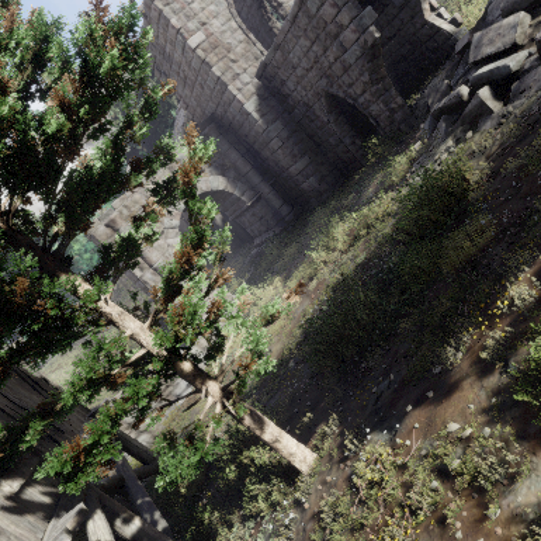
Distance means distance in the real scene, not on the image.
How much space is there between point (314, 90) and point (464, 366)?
12658 millimetres

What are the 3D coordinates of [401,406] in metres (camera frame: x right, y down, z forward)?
(1.76, 1.85, 5.95)

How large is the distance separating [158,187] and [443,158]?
642cm

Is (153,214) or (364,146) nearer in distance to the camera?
(153,214)

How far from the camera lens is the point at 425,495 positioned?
438 cm

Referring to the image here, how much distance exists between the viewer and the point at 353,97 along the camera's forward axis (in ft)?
47.7

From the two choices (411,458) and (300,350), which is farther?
(300,350)

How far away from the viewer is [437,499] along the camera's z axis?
428 cm

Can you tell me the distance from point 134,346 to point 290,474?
22.2m

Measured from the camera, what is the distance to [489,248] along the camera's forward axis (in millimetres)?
6543

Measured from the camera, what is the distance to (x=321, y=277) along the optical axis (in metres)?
12.9

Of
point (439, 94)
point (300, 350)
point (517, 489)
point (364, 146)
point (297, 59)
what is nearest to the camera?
point (517, 489)

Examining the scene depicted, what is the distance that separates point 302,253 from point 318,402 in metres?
8.20

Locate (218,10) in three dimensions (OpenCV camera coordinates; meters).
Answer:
(-1.91, -9.51, 17.26)

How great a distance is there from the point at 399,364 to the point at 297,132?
13.1 m

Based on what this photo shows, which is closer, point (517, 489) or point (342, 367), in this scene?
point (517, 489)

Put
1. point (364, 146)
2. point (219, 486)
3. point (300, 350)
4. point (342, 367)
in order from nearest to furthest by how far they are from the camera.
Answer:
point (342, 367)
point (219, 486)
point (300, 350)
point (364, 146)

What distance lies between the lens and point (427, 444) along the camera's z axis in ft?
16.3

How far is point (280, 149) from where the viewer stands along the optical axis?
17900mm

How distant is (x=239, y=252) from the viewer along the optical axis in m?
27.1

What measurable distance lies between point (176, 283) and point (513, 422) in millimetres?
4167

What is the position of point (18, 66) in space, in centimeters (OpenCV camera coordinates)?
(-292, -235, 539)

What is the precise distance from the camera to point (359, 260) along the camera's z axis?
10894mm
